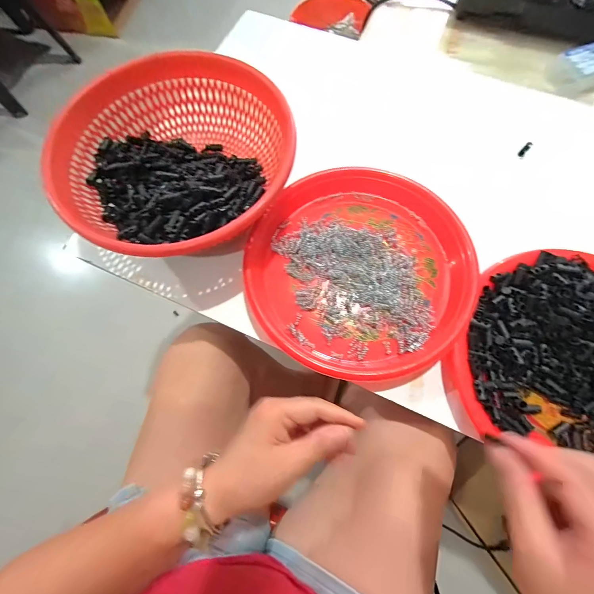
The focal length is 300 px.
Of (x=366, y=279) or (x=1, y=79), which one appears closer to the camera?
(x=366, y=279)

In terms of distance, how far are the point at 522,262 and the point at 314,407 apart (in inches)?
11.20

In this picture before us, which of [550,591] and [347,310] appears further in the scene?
[347,310]

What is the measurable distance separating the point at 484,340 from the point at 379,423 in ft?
0.496

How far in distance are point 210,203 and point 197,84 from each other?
0.609ft

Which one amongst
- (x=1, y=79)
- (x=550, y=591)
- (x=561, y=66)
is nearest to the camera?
(x=550, y=591)

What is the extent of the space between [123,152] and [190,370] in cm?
28.0

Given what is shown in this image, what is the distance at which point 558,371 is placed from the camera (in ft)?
0.982

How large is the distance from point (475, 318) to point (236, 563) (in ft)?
1.159

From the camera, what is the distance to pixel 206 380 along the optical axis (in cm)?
39.9

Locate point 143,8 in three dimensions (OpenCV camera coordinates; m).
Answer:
(-0.691, -1.298, 1.361)

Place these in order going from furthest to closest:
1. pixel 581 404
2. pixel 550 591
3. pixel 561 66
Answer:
pixel 561 66 → pixel 581 404 → pixel 550 591

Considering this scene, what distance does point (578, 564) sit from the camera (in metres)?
0.169

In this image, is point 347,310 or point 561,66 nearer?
point 347,310

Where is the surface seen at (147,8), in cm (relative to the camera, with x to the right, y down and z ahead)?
(-67.7, -130.6, 136.9)

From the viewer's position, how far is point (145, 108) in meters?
0.386

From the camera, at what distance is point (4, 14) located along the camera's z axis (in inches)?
50.76

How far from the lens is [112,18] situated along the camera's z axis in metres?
1.280

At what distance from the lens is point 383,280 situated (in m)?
0.344

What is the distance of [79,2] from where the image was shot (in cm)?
119.2

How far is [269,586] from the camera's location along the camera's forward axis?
28.7 cm

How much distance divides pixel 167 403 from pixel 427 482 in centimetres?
31.5

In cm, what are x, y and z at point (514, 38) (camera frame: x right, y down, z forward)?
(38.4, -45.7, 53.3)
